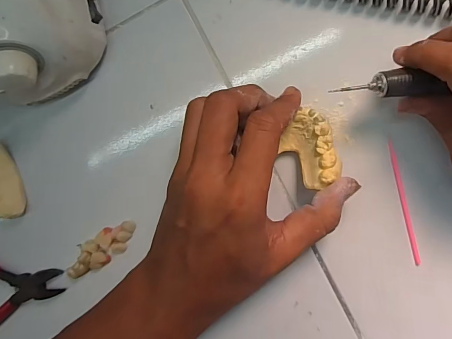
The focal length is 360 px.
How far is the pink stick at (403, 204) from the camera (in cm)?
25.9
